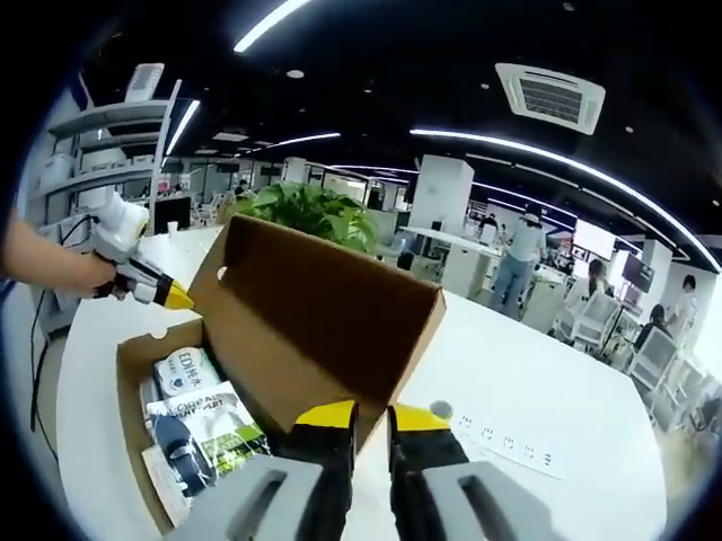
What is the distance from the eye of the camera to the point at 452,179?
470.9 cm

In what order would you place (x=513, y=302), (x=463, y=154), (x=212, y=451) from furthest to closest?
1. (x=463, y=154)
2. (x=513, y=302)
3. (x=212, y=451)

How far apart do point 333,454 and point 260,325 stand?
0.18 m

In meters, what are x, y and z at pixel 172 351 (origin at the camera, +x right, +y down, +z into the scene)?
(-0.289, 0.087, 0.248)

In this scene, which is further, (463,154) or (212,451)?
(463,154)

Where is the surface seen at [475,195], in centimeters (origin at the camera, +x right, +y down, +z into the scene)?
(281.8, -259.4, 559.8)

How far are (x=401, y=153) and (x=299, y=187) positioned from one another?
575.9 cm

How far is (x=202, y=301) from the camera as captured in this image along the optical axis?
28.3cm

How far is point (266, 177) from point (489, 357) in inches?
269.66

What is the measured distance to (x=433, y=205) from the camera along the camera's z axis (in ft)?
16.43

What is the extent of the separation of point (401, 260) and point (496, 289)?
167.9 centimetres

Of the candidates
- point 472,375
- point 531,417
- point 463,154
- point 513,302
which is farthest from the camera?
point 463,154

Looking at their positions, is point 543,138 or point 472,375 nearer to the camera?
point 472,375

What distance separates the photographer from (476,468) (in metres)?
0.05

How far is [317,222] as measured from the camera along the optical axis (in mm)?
498

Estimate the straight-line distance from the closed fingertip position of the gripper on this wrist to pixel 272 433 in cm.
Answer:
15.1

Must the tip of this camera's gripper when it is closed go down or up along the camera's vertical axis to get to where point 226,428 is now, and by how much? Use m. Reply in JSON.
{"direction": "down", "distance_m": 0.080}

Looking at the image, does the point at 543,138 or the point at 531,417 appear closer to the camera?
the point at 531,417

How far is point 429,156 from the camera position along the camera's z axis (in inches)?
189.47

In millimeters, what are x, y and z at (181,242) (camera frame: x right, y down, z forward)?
(-950, -245, 892)

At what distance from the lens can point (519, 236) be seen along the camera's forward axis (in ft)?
6.88

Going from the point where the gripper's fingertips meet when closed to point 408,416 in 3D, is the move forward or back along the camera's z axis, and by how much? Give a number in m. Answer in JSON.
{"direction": "back", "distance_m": 0.034}

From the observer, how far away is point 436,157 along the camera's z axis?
4.75m

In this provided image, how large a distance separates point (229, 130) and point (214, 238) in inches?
198.64

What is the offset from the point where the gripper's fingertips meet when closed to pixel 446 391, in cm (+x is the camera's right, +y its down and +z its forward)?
(12.1, 12.1, 25.0)

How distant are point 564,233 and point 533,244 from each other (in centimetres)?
413.4

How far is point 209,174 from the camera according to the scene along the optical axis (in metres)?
4.77
